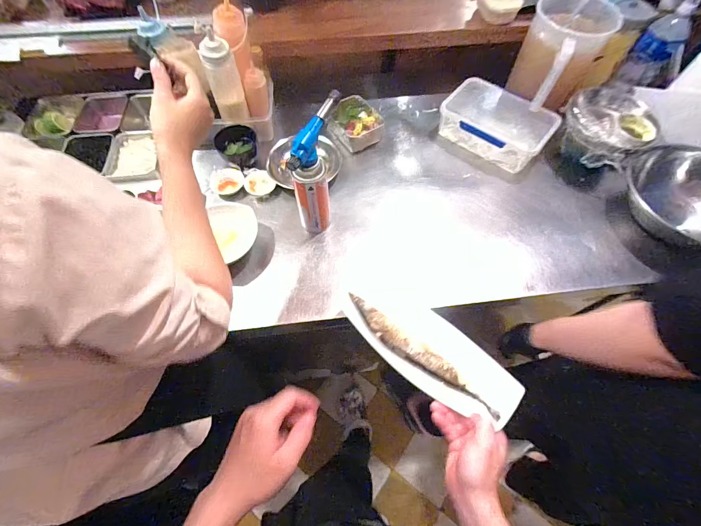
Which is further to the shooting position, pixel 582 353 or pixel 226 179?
pixel 226 179

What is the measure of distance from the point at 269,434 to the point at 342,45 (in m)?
0.866

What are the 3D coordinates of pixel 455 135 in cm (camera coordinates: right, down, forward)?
(26.4, -32.1, 81.3)

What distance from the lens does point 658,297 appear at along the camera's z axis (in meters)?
0.635

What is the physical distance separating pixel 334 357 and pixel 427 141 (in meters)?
0.847

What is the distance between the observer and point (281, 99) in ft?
2.718

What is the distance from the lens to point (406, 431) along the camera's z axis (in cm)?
118.4

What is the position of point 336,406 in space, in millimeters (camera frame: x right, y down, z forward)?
(-53, 531, 1192)

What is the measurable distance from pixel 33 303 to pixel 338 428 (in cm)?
112.8

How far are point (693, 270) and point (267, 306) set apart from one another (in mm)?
785

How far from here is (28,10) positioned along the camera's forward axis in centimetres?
78.7

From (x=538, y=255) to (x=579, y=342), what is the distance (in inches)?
8.68

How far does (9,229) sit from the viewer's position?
183 mm

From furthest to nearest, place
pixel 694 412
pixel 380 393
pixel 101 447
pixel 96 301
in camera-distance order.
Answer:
pixel 380 393 → pixel 694 412 → pixel 101 447 → pixel 96 301

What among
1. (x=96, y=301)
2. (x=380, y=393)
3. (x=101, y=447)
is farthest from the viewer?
(x=380, y=393)

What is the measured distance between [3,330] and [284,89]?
0.785 m

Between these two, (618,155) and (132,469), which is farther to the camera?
(618,155)

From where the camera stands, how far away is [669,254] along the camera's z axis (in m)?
0.624

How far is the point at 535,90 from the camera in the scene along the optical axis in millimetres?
707

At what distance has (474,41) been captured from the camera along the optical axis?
79.2 cm

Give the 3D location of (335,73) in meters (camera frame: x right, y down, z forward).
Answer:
(-0.039, -0.497, 0.846)

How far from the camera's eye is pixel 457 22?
793 millimetres

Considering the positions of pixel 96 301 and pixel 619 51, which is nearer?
pixel 96 301
